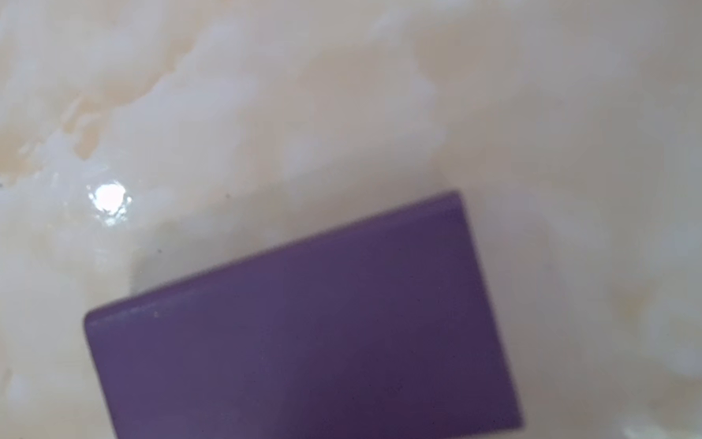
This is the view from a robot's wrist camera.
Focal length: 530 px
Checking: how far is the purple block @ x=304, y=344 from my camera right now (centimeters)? ~7cm
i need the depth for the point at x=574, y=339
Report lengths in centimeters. ~8cm
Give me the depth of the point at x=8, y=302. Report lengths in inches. ~4in
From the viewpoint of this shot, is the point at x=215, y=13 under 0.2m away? yes
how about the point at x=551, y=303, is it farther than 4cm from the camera yes
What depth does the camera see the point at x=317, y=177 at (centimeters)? ~9cm
